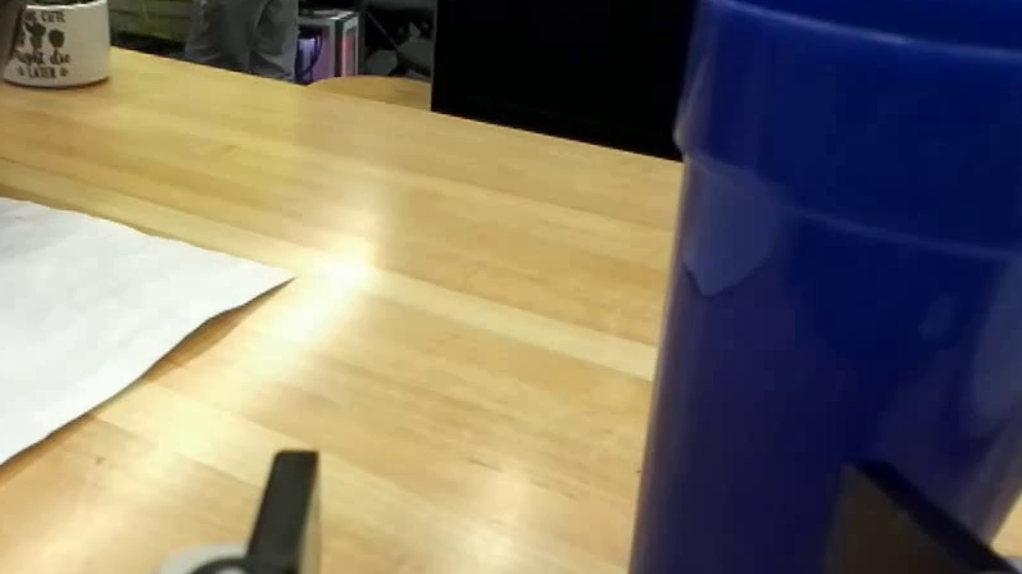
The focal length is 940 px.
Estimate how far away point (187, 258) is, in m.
0.423
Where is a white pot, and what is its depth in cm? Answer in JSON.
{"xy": [60, 42], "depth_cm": 68.0}
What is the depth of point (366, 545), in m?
0.261
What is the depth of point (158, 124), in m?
0.625
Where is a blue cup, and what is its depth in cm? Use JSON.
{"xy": [954, 139], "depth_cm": 13.2}
